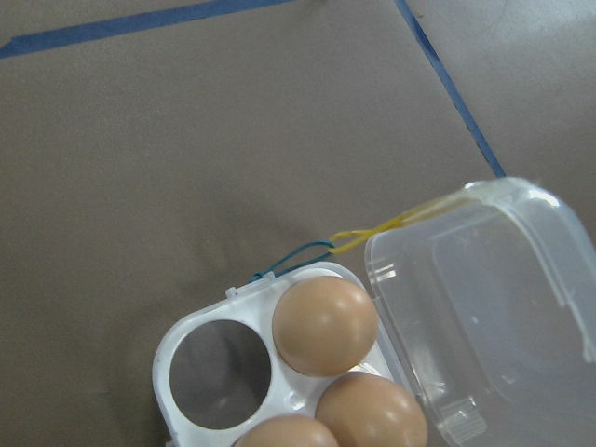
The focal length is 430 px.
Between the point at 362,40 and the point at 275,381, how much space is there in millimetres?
278

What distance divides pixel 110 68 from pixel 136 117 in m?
0.035

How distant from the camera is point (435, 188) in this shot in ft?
1.096

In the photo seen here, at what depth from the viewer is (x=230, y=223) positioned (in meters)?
0.261

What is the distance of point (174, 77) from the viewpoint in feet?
0.909

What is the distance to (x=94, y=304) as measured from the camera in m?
0.219

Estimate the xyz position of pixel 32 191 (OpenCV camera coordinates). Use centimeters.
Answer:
(-13.8, -1.8, 22.4)

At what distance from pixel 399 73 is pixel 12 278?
30.9 centimetres

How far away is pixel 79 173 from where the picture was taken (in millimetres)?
236

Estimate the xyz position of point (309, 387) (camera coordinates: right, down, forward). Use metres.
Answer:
(0.005, 0.077, 0.205)

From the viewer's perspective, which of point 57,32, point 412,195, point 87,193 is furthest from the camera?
point 412,195

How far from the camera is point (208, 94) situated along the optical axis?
28.3 cm

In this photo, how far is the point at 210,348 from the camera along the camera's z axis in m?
0.208

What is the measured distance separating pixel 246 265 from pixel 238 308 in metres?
0.046

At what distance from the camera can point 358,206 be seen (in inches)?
11.83

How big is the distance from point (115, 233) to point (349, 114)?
186 millimetres

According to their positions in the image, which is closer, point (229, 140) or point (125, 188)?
point (125, 188)

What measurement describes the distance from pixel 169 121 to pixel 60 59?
0.069 meters

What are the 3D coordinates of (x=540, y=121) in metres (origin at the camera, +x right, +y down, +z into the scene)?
(0.234, -0.101, 0.417)

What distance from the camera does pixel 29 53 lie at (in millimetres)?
245

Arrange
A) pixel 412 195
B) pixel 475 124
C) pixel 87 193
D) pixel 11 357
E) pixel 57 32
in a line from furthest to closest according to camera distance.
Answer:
pixel 475 124 → pixel 412 195 → pixel 57 32 → pixel 87 193 → pixel 11 357

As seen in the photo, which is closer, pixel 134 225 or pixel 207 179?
pixel 134 225
